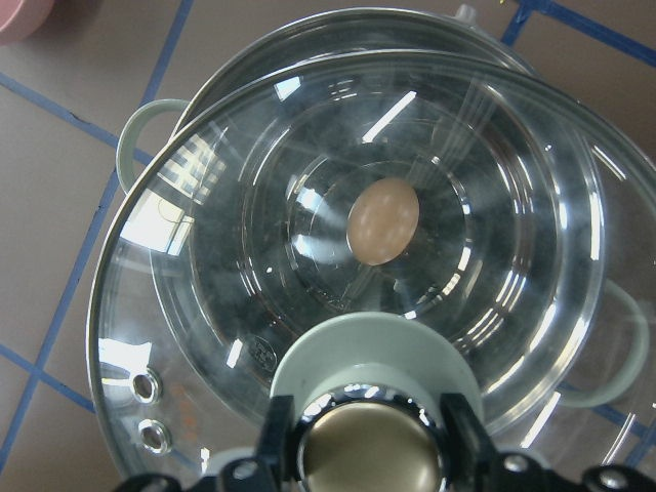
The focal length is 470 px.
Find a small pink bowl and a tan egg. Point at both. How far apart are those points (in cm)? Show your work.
Small pink bowl: at (22, 25), depth ~ 36.7 cm
Tan egg: at (383, 217), depth ~ 30.6 cm
Difference in the image plane ~ 31.6 cm
Depth difference = 36.7 - 30.6 = 6.1 cm
Straight-line distance = sqrt(difference in the image plane**2 + depth difference**2) = sqrt(31.6**2 + 6.1**2) = 32.2 cm
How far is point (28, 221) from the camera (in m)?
0.434
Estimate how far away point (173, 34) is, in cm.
38.7
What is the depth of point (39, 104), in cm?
41.7
